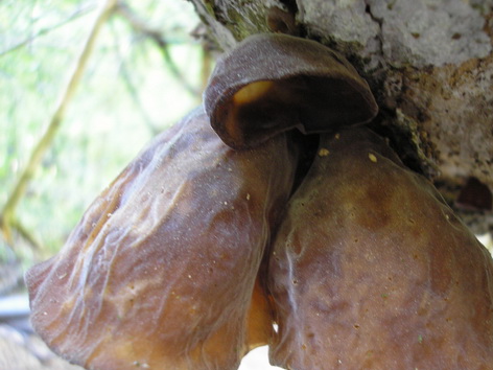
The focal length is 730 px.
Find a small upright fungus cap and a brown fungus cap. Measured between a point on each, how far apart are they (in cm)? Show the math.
Small upright fungus cap: at (284, 91), depth ≈ 13.2 cm
Brown fungus cap: at (392, 290), depth ≈ 12.8 cm
Offset across the image ≈ 4.0 cm
Depth offset = 13.2 − 12.8 = 0.4 cm
Straight-line distance = √(offset across the image² + depth offset²) = √(4.0² + 0.4²) = 4.0 cm
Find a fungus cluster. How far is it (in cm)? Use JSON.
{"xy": [281, 252], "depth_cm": 13.7}
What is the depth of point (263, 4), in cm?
14.1
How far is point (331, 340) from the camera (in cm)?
12.9
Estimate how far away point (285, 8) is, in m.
0.139
